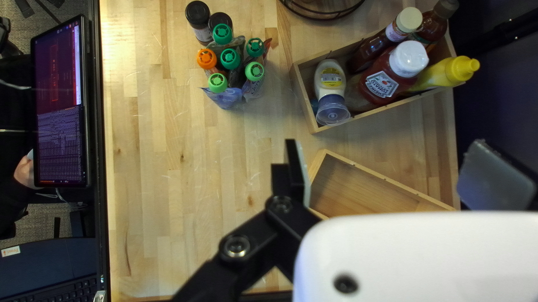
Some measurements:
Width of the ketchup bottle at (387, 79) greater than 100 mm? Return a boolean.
false

